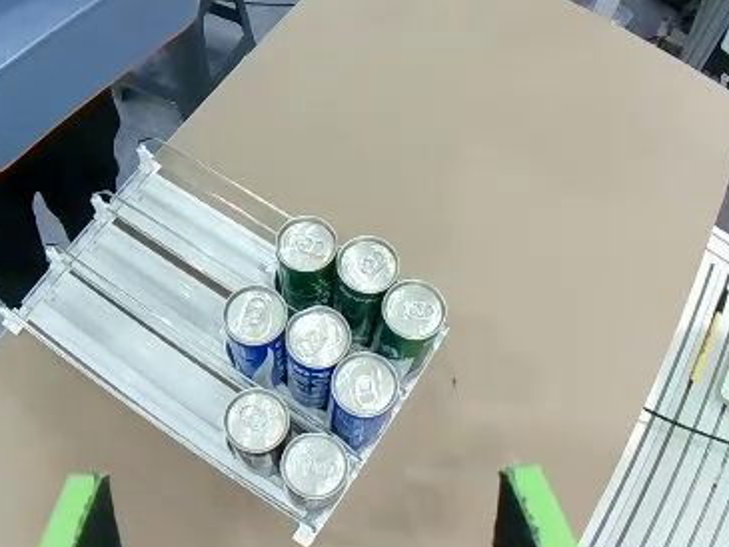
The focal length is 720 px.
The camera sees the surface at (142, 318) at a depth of 69 centimetres.
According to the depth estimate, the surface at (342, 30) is 88 centimetres from the camera.
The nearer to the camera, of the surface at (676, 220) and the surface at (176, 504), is the surface at (176, 504).
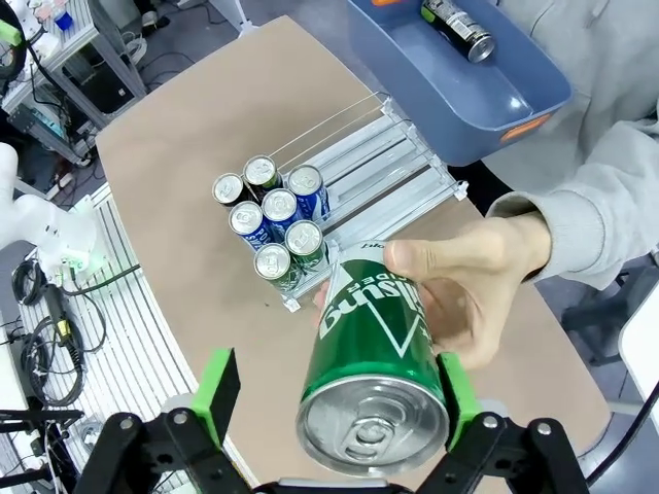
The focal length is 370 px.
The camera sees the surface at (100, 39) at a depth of 123 centimetres.
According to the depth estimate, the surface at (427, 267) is 20 centimetres from the camera.
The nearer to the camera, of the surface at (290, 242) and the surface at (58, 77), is the surface at (290, 242).
